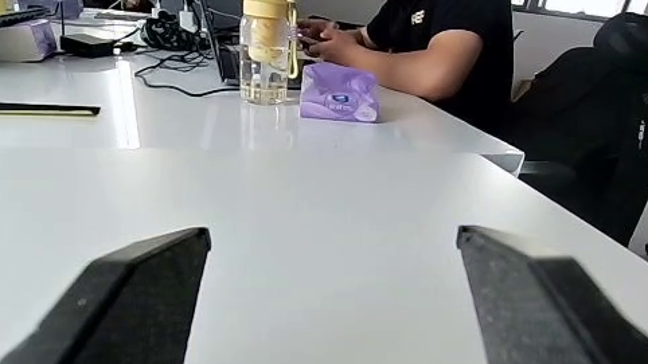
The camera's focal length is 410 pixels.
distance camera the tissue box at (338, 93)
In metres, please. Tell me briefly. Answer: The tissue box at (338, 93) has a depth from the camera of 0.594 m.
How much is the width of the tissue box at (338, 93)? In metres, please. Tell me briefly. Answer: For the tissue box at (338, 93), the width is 0.107 m.
